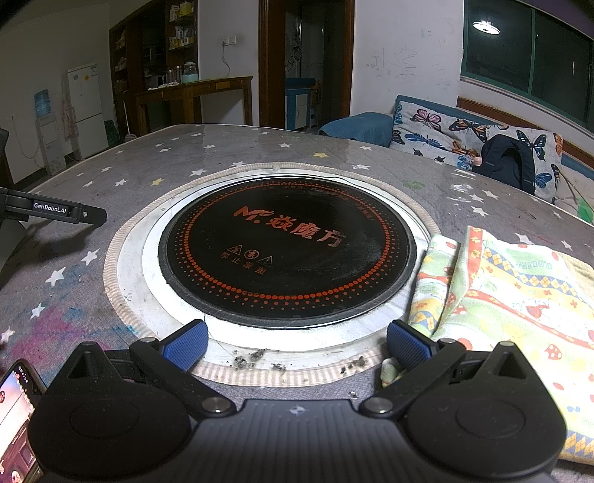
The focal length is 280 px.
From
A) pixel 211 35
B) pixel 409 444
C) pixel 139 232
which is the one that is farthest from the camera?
pixel 211 35

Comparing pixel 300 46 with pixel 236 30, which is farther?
pixel 300 46

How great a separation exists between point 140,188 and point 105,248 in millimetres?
132

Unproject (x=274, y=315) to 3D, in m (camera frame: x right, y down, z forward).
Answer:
(-0.016, 0.035, 0.164)

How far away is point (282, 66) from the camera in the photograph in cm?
202.2

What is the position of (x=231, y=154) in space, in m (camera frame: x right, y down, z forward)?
(-0.110, -0.165, 0.400)

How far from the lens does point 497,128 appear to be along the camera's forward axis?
113.2 cm

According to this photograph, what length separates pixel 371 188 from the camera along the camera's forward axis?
12.45 inches

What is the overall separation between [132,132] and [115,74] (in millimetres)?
1053

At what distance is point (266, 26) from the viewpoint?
161.4 cm

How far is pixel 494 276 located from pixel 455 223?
10.5 cm

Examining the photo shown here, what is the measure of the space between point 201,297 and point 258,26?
244.2 centimetres

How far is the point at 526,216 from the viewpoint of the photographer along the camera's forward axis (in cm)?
28.7

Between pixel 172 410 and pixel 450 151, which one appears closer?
pixel 172 410

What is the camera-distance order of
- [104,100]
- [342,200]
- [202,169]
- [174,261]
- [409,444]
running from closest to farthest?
[409,444] → [174,261] → [342,200] → [202,169] → [104,100]

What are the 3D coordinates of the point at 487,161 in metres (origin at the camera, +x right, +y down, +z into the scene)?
(0.874, -0.455, 1.015)

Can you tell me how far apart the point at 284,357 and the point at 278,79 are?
2526 mm

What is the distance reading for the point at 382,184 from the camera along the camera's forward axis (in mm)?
317

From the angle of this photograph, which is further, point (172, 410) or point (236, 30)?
point (236, 30)

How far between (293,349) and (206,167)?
306 millimetres

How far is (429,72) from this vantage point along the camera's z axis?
1.331 m

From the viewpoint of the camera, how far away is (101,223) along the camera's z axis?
0.228 metres

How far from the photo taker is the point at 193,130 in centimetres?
57.0
